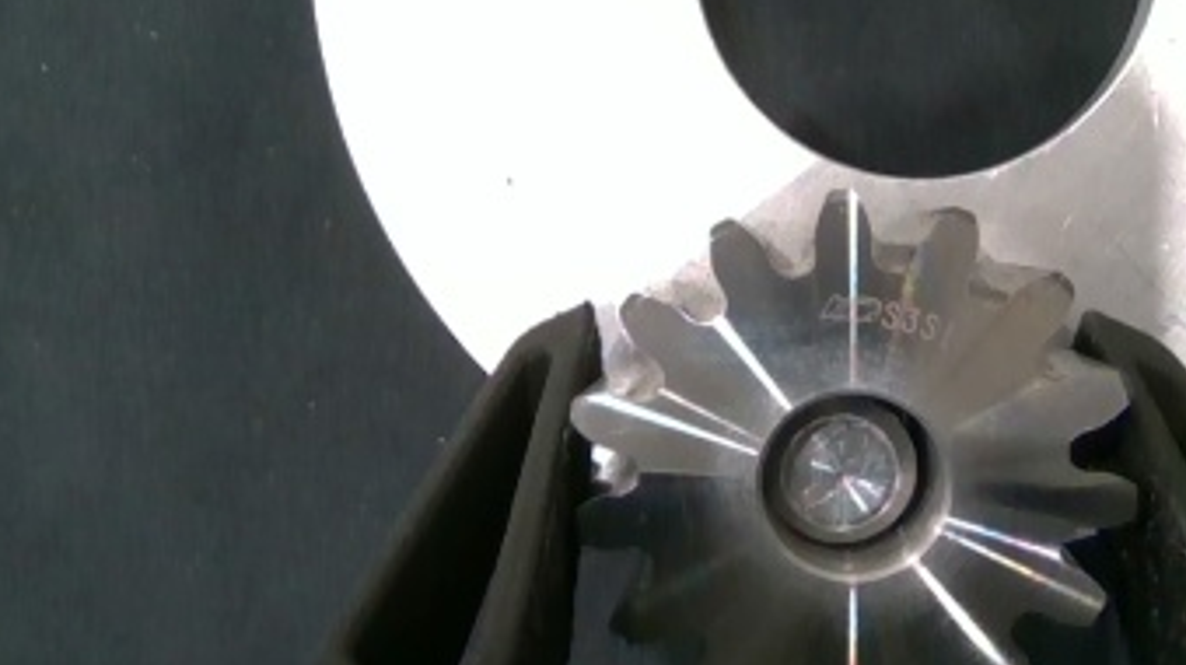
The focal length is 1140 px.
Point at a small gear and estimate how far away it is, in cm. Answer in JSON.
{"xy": [851, 502], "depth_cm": 10.0}
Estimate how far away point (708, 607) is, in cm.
10.1
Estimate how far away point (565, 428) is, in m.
0.102
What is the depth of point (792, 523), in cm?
10.1
